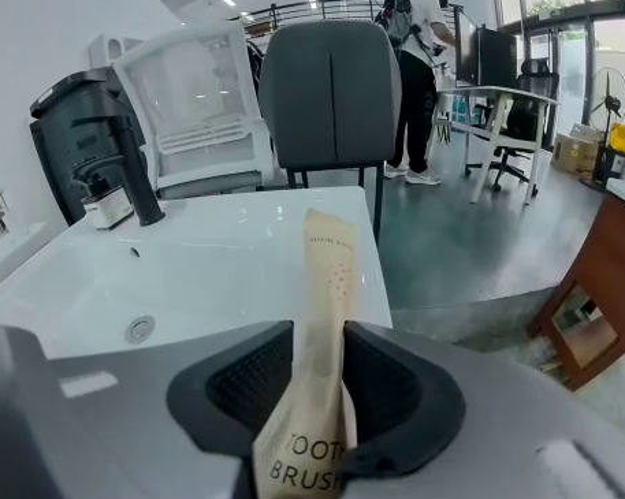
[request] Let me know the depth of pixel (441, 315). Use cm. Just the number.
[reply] 68.5
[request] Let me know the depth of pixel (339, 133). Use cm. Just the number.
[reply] 54.0
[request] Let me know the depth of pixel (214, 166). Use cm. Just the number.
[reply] 63.3
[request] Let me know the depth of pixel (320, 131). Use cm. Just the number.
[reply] 53.9
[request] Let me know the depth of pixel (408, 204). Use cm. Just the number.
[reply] 125.3
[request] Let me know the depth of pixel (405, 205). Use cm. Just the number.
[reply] 124.0
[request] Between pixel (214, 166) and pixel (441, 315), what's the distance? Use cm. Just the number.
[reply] 97.8
